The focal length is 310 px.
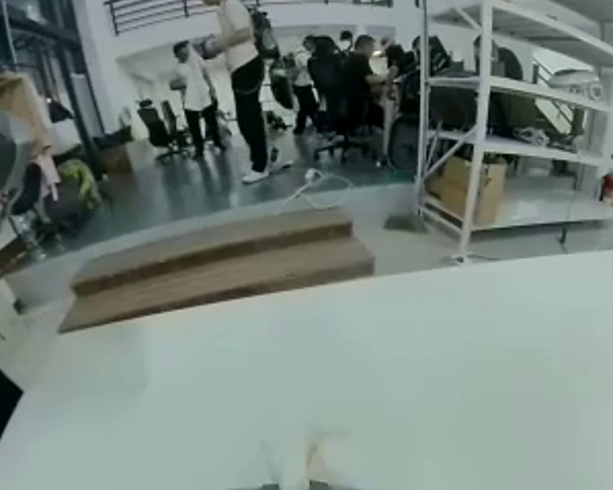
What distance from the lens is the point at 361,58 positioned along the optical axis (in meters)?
2.971

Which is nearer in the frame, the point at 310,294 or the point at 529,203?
the point at 310,294

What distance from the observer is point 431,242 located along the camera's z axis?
2098mm

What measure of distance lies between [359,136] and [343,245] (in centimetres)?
183.2

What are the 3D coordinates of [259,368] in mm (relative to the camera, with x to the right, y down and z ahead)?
(-24, 61, 145)

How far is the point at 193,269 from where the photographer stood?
178.3cm

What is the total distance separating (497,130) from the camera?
2.271 meters

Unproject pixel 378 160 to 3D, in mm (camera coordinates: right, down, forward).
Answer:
(668, -804, 2998)

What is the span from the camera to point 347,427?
12.0cm

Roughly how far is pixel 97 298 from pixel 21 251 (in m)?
1.129

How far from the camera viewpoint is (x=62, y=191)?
2289 millimetres

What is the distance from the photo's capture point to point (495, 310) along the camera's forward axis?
7.74 inches

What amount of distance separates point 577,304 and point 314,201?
2.108 meters

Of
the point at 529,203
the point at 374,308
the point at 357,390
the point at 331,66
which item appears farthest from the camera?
the point at 331,66

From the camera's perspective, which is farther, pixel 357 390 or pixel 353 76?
pixel 353 76

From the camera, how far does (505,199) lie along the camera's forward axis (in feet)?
7.312

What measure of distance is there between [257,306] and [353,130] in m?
3.281

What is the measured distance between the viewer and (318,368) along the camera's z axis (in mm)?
143

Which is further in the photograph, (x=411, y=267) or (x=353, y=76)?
(x=353, y=76)

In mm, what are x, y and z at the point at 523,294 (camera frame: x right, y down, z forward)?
(166, 29, 210)

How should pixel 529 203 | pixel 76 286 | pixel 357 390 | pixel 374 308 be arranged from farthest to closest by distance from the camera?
pixel 529 203
pixel 76 286
pixel 374 308
pixel 357 390

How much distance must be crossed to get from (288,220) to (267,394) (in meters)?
1.935

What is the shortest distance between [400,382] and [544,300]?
0.507 ft
